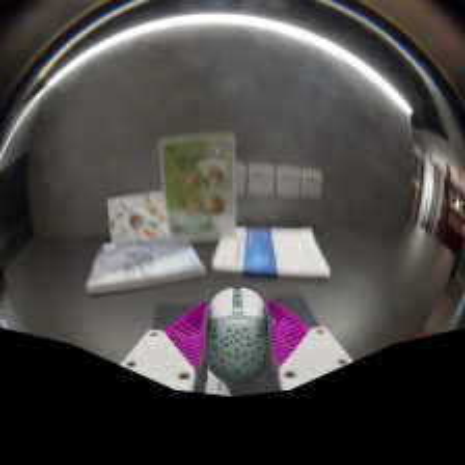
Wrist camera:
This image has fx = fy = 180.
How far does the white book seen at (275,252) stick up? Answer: It stands 3.4 cm high.
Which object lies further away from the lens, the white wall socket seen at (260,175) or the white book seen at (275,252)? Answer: The white wall socket, it's more distant.
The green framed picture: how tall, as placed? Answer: It stands 32.2 cm high.
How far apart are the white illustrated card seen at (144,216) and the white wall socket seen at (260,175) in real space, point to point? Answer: Close to 41.7 cm.
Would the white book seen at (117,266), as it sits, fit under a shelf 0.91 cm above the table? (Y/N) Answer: N
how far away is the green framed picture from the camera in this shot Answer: The camera is 49.1 cm from the green framed picture.
